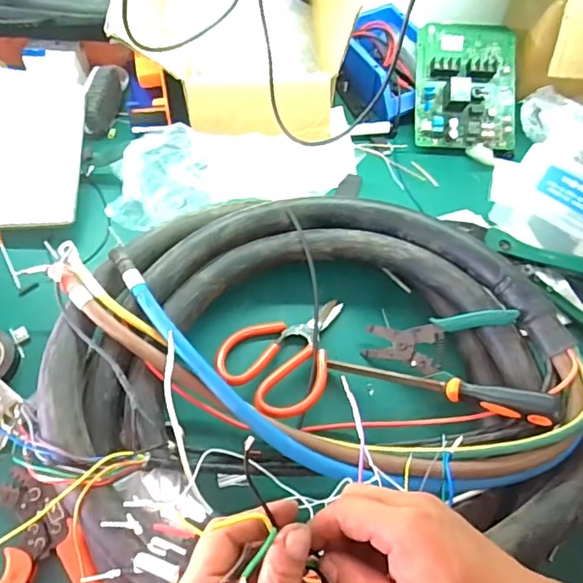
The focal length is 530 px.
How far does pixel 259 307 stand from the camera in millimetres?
678

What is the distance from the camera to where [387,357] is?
0.616m

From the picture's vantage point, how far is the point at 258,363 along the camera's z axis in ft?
1.953

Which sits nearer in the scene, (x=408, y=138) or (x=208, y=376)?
(x=208, y=376)

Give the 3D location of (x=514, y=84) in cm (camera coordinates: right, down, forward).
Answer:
(34.8, -32.4, 82.4)

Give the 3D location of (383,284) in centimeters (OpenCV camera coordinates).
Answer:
(11.9, -0.9, 68.1)

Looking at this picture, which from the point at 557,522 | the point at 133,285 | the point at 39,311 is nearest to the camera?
the point at 557,522

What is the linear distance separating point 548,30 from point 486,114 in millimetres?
141

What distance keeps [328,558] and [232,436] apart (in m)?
0.277

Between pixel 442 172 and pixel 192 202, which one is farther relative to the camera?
pixel 442 172

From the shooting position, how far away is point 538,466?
48.1 cm

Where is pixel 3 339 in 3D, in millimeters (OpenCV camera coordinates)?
(-331, 55, 606)

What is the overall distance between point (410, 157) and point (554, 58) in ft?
0.822

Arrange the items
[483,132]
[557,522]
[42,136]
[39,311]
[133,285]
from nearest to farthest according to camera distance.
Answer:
[557,522] → [133,285] → [39,311] → [42,136] → [483,132]

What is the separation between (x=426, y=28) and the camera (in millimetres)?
832

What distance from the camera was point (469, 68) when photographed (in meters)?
0.814

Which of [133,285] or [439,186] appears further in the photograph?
[439,186]

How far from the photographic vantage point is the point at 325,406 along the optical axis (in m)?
0.598

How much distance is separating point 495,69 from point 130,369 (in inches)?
27.67

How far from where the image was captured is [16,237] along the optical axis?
0.700 meters

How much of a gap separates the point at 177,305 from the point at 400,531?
0.375 m

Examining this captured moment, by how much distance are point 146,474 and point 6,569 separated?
0.157 meters

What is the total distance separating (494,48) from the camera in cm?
83.1
